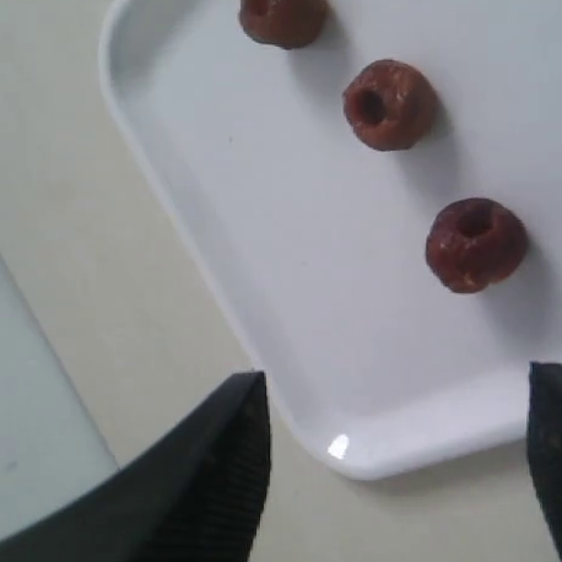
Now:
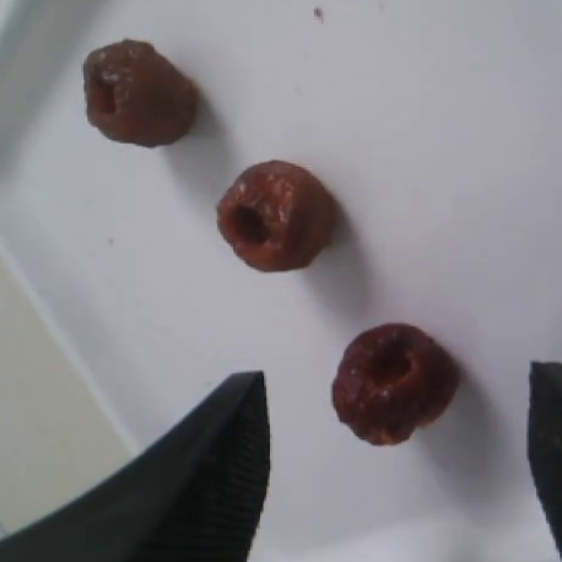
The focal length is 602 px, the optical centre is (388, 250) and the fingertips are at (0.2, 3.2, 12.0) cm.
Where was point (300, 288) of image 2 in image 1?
[399, 171]
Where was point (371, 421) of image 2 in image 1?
[456, 266]
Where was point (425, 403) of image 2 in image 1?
[500, 261]
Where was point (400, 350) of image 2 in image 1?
[484, 215]
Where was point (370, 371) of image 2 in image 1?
[458, 227]
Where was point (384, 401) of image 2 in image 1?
[470, 248]
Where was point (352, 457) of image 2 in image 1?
[429, 307]
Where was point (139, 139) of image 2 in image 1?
[278, 41]
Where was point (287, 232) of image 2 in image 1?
[402, 111]
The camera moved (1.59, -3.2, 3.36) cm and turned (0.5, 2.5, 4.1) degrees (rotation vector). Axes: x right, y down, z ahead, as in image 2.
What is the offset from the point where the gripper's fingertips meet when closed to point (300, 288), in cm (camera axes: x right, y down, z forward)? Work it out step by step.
Match in image 1: (399, 171)
Lens distortion: small
Without the rotation = (399, 171) rotated by (-0.5, -2.5, -4.1) degrees = (367, 177)
Shift in y = 177 − 288 = -111 px
Pixels from centre = 177 − 250 = -73 px
Depth = (focal length × move down − pixels from centre × move ahead) / shift = (602 × (-3.2) − (-73) × 3.36) / (-111) = (-1926.4 − (-245.28)) / (-111) = -1681.12 / (-111) = 15.1 cm
Right of the camera = (x − centre x) × depth / focal length = (300 − 388) × 15.1 / 602 = -2.2 cm
Down from the camera = (y − centre y) × depth / focal length = (288 − 250) × 15.1 / 602 = 1.0 cm
From the fingertips = (right, down, depth) − fingertips = (-2.2, 1.0, 15.1) − (0.2, 3.2, 12.0) = (-2.4, -2.2, 3.1) cm
Would closing now pinch that exact spot? no
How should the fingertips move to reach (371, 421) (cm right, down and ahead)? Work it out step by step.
Match in image 1: (456, 266)
Lens distortion: small
Without the rotation = (456, 266) rotated by (-0.5, -2.5, -4.1) degrees = (431, 267)
Shift in y = 267 − 421 = -154 px
Pixels from centre = 267 − 250 = 17 px
Depth = (focal length × move down − pixels from centre × move ahead) / shift = (602 × (-3.2) − 17 × 3.36) / (-154) = (-1926.4 − 57.12) / (-154) = -1983.52 / (-154) = 12.9 cm
Right of the camera = (x − centre x) × depth / focal length = (371 − 388) × 12.9 / 602 = -0.4 cm
Down from the camera = (y − centre y) × depth / focal length = (421 − 250) × 12.9 / 602 = 3.7 cm
From the fingertips = (right, down, depth) − fingertips = (-0.4, 3.7, 12.9) − (0.2, 3.2, 12.0) = (-0.6, 0.5, 0.9) cm
Would closing now pinch that exact spot? maybe
